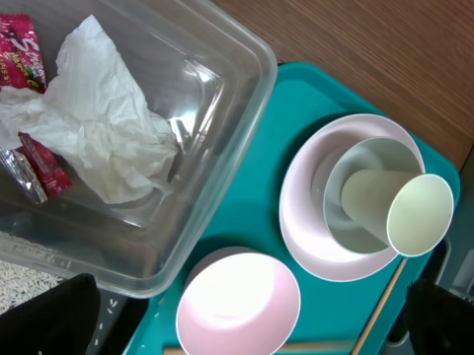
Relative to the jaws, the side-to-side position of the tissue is 0.122 m left.
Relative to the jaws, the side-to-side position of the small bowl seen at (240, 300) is 0.014 m left.
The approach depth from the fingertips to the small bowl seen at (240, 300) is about 0.175 m.
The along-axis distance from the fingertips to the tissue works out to 0.164 m.
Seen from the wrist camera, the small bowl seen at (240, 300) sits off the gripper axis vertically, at 0.190 m down.
